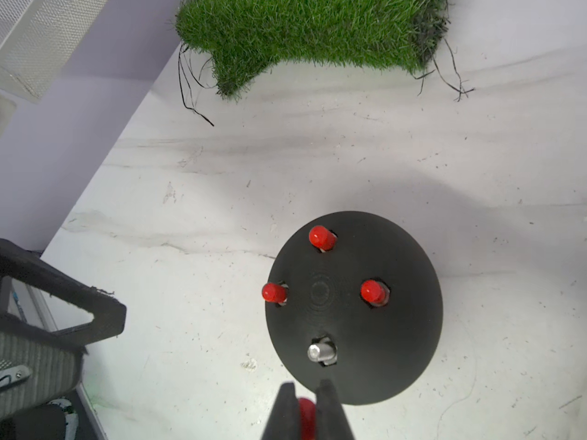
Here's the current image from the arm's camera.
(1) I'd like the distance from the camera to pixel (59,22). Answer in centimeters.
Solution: 33.4 centimeters.
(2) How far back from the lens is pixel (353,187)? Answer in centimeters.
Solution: 30.9 centimeters.
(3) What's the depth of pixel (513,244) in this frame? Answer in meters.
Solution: 0.236 meters.
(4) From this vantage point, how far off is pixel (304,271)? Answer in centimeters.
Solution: 18.0 centimeters.
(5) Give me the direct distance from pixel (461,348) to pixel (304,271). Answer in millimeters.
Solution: 147 millimeters.
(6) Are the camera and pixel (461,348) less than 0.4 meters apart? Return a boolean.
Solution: True
